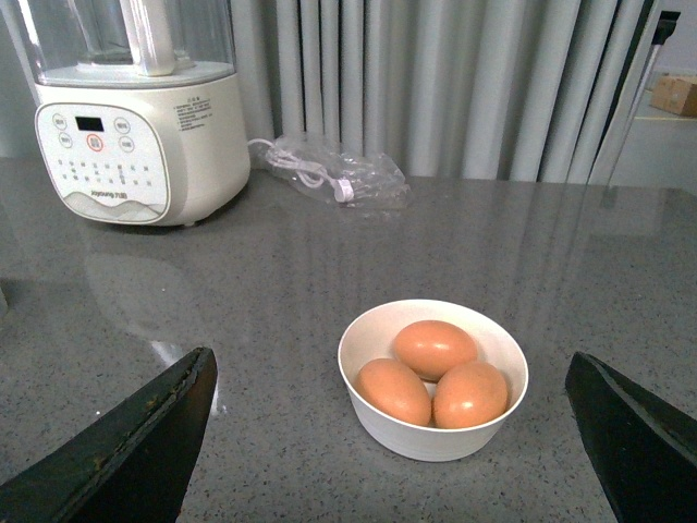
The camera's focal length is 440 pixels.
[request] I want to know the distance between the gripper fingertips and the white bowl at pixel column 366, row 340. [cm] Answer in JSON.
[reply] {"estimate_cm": 20.2}
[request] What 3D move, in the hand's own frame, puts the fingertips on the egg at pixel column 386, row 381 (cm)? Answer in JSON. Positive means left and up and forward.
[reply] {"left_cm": -1.4, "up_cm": -11.9, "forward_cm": 11.4}
